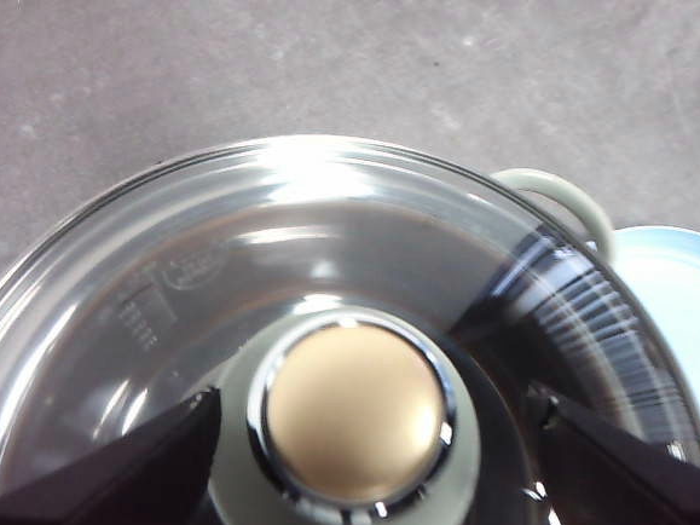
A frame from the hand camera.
- So how far away from us is the knob at pixel (346, 442) in this picture (centimeters)? Answer in JSON.
- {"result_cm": 11.7}
- Width across the knob at pixel (346, 442), please. Give it in centimeters. Answer in JSON.
- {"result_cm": 3.8}
